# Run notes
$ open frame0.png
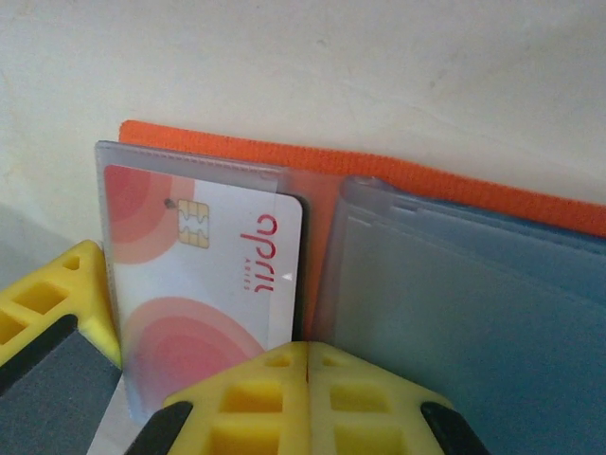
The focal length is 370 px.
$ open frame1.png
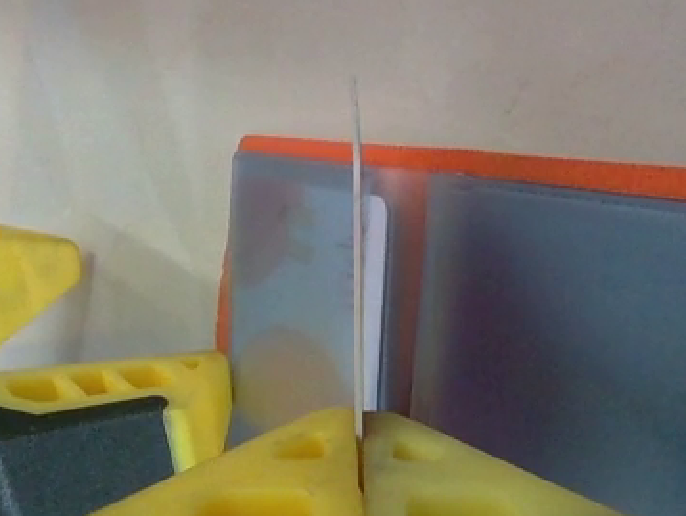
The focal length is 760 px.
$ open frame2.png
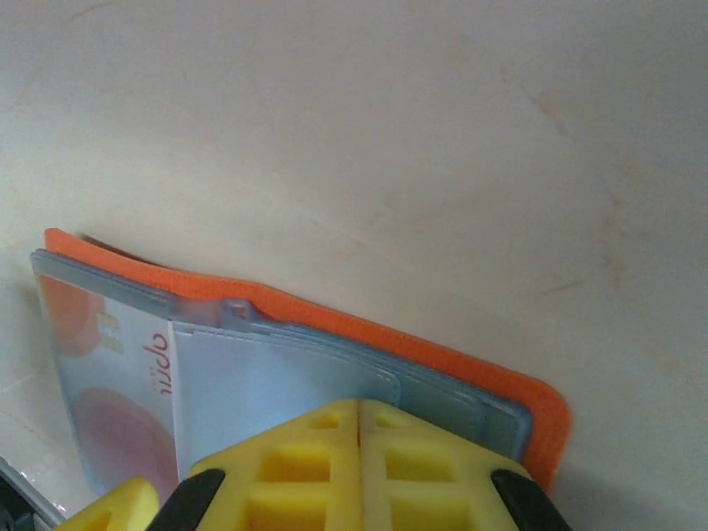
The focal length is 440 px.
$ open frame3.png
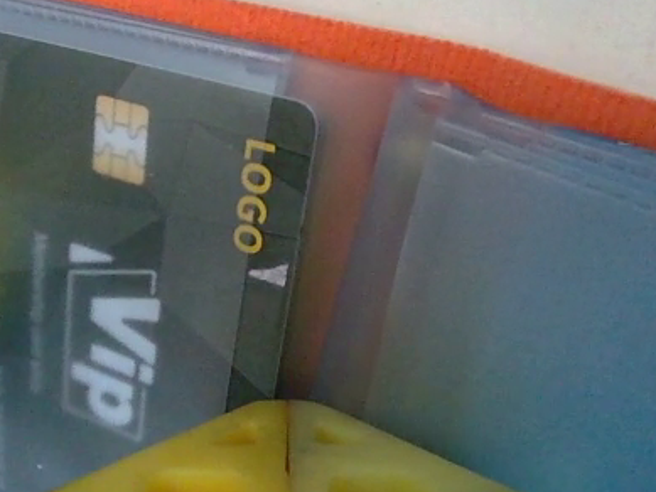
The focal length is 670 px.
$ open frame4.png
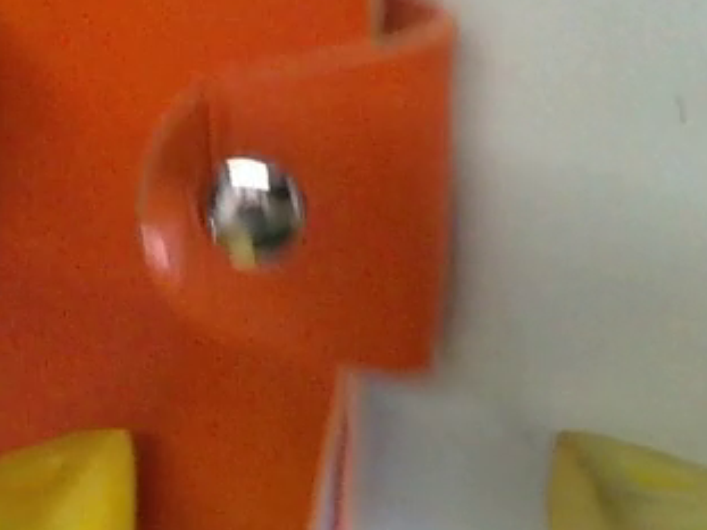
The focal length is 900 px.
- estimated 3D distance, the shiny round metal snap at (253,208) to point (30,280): 1 in.
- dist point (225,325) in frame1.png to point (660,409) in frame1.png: 5 in.
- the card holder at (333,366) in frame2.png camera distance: 4 in.
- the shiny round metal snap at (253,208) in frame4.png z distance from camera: 3 in.
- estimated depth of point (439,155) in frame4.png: 3 in.
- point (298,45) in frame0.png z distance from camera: 3 in.
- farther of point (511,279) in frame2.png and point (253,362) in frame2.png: Point (253,362) in frame2.png.
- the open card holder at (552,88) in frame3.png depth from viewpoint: 3 in.
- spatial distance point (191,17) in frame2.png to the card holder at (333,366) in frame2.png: 3 in.
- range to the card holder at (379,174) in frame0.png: 3 in.
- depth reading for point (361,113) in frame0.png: 3 in.
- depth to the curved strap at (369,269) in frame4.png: 3 in.
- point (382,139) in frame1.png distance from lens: 6 in.
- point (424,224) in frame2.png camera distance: 3 in.
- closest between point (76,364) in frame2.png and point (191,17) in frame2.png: Point (191,17) in frame2.png.
